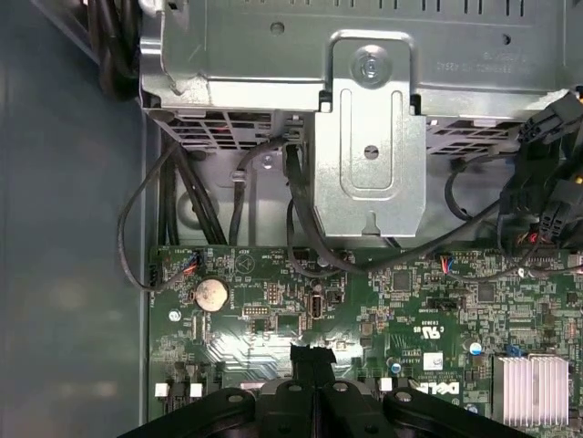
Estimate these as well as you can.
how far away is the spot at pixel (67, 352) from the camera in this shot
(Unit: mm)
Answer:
Close to 143 mm.
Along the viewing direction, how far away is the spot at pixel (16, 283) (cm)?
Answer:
The camera is 11.4 cm from the spot at pixel (16, 283).
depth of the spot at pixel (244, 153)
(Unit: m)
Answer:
Depth: 0.246 m.
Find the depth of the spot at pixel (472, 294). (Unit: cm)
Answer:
24.1 cm.
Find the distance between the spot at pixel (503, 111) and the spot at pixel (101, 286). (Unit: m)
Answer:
Approximately 0.203 m.
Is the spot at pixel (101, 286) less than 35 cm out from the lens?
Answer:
Yes.
